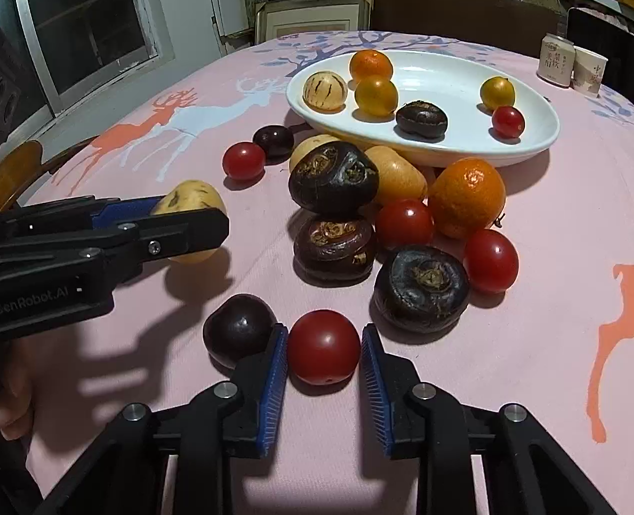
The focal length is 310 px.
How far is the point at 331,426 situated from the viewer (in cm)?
11.0

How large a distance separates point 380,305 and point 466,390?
0.054 metres

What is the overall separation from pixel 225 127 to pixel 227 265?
19.1 cm

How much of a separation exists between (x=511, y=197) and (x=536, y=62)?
0.544m

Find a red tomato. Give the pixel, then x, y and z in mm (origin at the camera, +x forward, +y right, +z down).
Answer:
(323,347), at (109, 2, 33)

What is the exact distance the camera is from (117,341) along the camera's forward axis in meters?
0.142

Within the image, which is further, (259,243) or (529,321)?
(259,243)

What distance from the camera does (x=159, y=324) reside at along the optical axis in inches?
5.87

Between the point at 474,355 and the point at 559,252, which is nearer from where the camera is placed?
the point at 474,355

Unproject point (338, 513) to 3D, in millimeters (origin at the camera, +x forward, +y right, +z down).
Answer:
(85, 7, 95)

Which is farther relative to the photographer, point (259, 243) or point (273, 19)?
point (273, 19)

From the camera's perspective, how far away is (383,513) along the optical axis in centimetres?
8.3

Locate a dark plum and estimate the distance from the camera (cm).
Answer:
[238, 330], 11.8 cm

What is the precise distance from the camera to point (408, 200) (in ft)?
0.497

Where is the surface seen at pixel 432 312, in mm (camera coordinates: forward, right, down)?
(117, 47, 22)

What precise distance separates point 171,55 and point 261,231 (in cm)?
148.3

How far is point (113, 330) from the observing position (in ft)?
0.484

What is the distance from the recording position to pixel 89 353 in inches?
5.39

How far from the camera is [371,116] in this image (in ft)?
0.824
